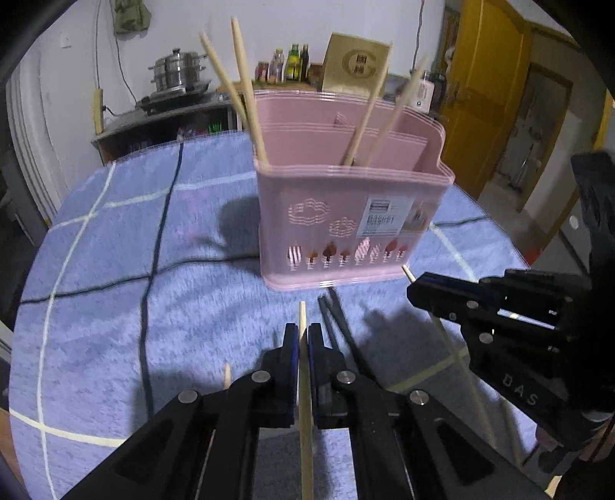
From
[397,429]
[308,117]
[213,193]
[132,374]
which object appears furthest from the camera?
[213,193]

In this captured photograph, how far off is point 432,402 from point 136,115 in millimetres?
1352

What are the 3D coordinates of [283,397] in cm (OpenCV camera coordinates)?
(-0.8, 4.4, 7.3)

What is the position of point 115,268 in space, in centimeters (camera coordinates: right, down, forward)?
(-20.5, -0.1, 19.4)

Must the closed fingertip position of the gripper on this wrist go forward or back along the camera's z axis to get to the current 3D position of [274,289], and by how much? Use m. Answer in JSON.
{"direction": "forward", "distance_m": 0.069}

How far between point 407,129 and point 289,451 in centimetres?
28.1

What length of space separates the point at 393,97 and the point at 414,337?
4.589 feet

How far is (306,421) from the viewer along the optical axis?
0.10 meters

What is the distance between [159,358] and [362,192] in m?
0.19

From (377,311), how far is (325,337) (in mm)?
52

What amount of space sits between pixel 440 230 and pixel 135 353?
36.2 cm

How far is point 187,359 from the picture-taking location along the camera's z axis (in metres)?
0.15

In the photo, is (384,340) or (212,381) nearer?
(212,381)

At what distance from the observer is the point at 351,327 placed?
18.3 centimetres

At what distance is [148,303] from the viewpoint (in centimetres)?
17.3

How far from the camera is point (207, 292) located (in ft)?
0.62

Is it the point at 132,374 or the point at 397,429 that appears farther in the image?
the point at 132,374

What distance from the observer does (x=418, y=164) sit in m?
0.18

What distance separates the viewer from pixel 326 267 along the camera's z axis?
0.20 meters

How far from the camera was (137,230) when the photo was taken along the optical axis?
231mm

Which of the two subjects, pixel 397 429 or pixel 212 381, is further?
pixel 212 381

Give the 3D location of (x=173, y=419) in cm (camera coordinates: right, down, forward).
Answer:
(-4.0, 4.5, 5.3)

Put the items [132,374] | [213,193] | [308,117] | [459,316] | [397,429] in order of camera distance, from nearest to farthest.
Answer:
[397,429]
[459,316]
[132,374]
[308,117]
[213,193]

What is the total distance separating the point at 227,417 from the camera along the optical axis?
5.6 centimetres

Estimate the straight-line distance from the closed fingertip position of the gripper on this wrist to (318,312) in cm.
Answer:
6.0

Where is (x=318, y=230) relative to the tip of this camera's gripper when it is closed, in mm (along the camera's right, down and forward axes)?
(10, -62, 32)

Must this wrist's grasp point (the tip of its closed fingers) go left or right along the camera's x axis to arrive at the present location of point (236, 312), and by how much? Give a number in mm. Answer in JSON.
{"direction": "left", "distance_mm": 54}
